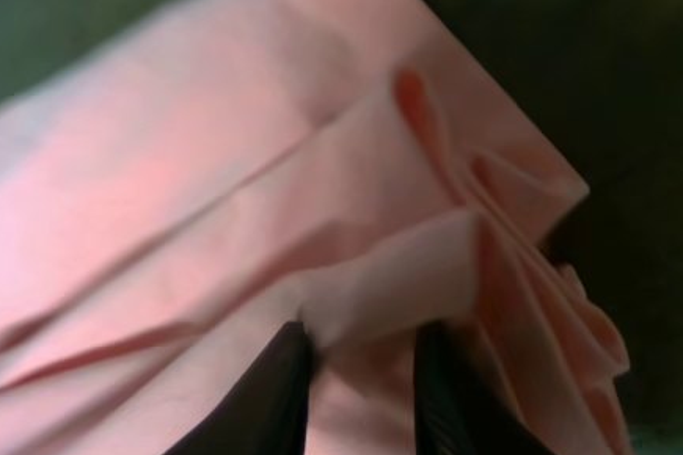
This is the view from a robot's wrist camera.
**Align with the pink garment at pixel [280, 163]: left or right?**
Left

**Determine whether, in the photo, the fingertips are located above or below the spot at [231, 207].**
Below

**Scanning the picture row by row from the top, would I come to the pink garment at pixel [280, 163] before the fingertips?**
Yes

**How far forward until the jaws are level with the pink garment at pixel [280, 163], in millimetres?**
About 50 millimetres

